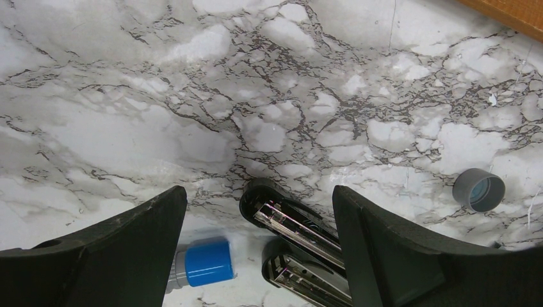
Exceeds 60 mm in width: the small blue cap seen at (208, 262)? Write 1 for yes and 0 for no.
0
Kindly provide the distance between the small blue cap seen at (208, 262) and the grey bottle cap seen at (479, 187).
223 mm
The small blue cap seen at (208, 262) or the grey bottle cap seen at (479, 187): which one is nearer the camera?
the small blue cap
